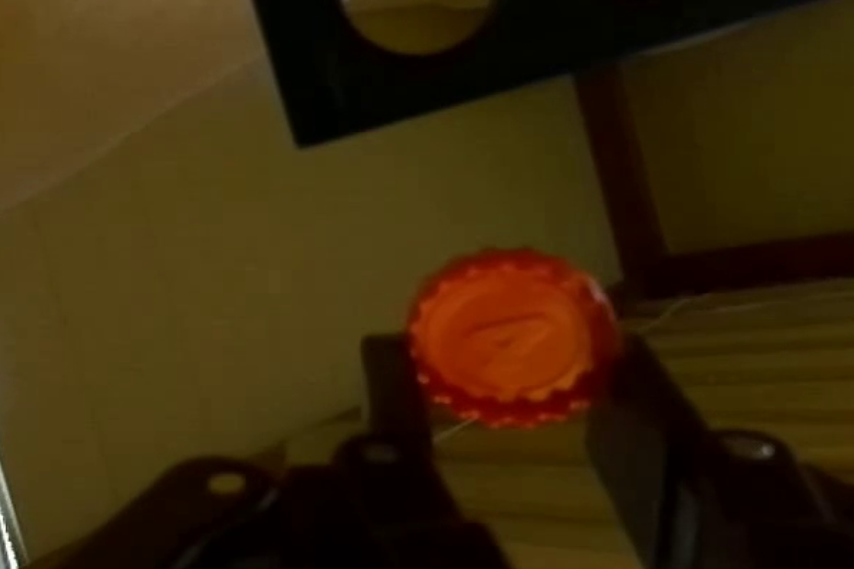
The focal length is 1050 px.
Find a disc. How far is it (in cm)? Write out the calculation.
Pixel: (511, 336)
Endpoints: (407, 339), (621, 339)
Span in the image = 621 - 407 = 214 px
True span ≈ 3.2 cm
Distance = focal length * true span / span in the image = 1050 * 3.2 / 214 = 15.7 cm
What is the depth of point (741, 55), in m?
1.829
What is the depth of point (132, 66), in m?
0.511
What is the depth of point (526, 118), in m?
2.002
